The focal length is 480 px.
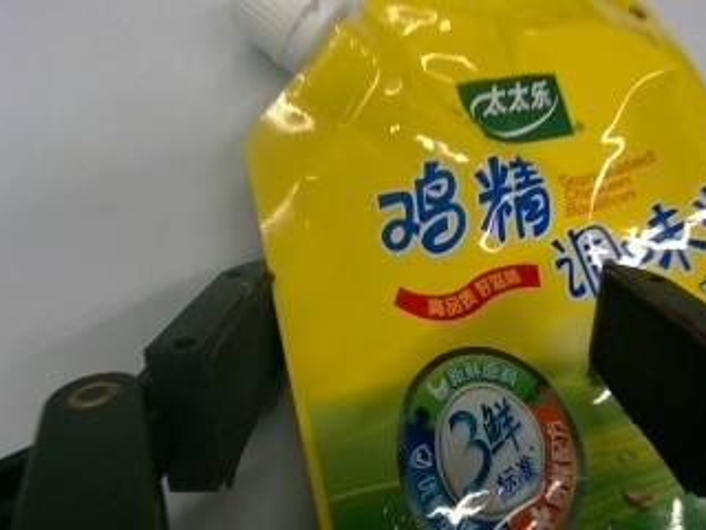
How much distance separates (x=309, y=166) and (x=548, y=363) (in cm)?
7.1

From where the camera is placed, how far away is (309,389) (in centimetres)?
9.0

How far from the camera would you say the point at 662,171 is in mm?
127

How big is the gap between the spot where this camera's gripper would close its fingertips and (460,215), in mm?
21

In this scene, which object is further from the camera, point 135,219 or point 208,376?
point 135,219

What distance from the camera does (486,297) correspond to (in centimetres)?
11.0

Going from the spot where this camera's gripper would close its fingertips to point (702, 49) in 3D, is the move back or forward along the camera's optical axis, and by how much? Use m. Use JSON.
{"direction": "forward", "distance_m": 0.052}

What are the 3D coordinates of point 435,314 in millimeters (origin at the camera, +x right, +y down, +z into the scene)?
(18, 11, 105)

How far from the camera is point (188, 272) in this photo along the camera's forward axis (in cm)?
11.1

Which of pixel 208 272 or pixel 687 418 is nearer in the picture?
pixel 687 418

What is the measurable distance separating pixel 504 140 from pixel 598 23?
61 millimetres

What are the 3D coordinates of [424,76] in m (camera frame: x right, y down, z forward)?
(0.019, -0.049, 0.123)

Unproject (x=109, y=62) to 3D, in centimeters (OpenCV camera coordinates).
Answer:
(-5.9, -4.9, 12.2)

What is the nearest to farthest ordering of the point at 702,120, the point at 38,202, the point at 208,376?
the point at 208,376, the point at 38,202, the point at 702,120

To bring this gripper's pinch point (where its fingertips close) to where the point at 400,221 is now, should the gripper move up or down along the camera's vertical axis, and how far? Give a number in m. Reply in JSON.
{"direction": "up", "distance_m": 0.017}

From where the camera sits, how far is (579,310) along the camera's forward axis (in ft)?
0.374

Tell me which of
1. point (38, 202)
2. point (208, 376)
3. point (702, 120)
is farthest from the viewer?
point (702, 120)

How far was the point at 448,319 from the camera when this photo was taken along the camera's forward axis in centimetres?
10.5

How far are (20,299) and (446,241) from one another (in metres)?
0.091

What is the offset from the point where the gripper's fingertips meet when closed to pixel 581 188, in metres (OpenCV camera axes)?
(0.043, -0.028, 0.013)

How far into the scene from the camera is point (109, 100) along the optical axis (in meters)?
0.119

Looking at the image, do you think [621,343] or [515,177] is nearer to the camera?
[621,343]

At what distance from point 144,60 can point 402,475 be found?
0.376 feet

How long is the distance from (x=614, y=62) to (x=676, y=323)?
0.342 ft

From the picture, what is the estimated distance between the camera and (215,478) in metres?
0.068

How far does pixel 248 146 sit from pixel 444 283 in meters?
0.053

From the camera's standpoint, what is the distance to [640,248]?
0.393 ft
